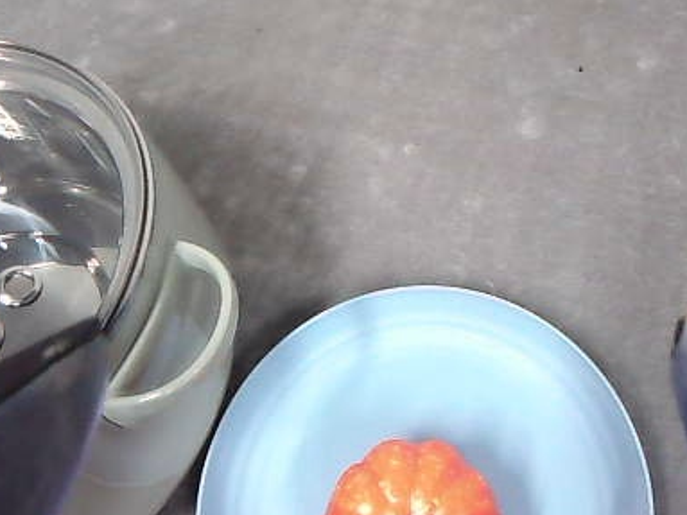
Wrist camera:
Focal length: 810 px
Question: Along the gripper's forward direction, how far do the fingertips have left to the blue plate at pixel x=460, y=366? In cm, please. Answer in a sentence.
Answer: Projected onto the approach axis, the distance from the fingertips to the blue plate at pixel x=460, y=366 comes to 23.2 cm.

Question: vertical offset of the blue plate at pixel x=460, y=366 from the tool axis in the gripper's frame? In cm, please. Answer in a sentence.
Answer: The gripper's vertical error to the blue plate at pixel x=460, y=366, expressed in its own frame, is 16.2 cm down.

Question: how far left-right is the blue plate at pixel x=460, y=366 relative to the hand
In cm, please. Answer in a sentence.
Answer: Laterally, the blue plate at pixel x=460, y=366 lies away from the gripper tips by 3.5 cm to the right.

